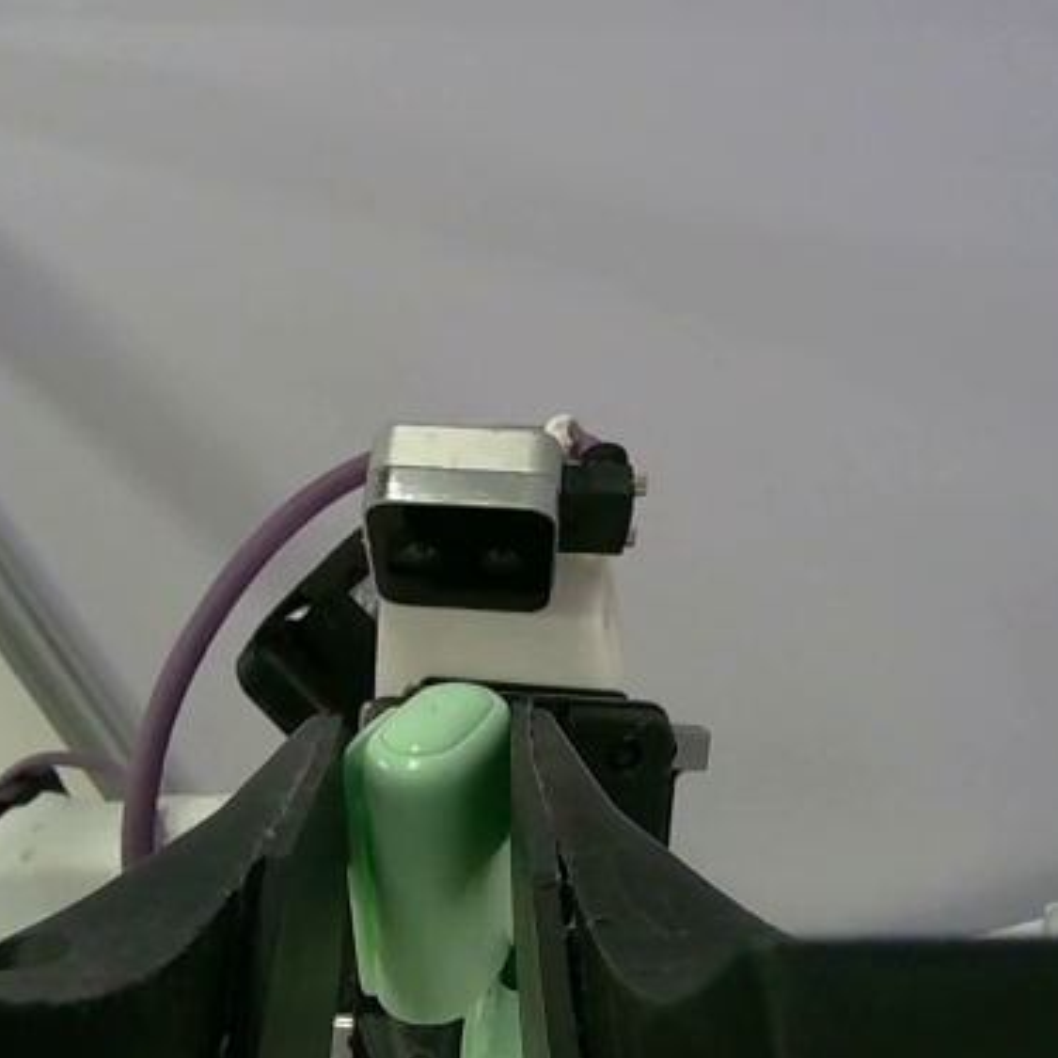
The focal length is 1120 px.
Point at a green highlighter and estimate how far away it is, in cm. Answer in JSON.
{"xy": [430, 765], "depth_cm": 12.7}
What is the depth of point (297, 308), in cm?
61.9
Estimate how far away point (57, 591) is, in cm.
72.5
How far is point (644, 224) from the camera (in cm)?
56.7
